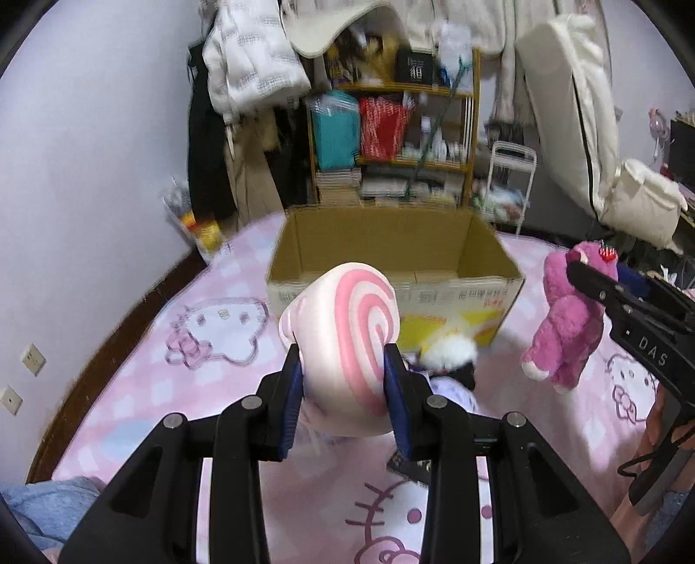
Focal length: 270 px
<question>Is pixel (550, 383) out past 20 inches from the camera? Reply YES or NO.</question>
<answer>NO</answer>
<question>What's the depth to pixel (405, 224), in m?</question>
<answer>approx. 0.335 metres</answer>
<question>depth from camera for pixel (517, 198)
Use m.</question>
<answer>approx. 0.899 metres</answer>
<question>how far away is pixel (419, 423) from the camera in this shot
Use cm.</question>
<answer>approx. 6.9 centimetres</answer>
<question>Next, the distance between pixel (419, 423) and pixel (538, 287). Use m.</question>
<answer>approx. 0.429 metres</answer>
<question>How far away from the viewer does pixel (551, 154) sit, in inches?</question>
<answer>approx. 30.1 inches</answer>
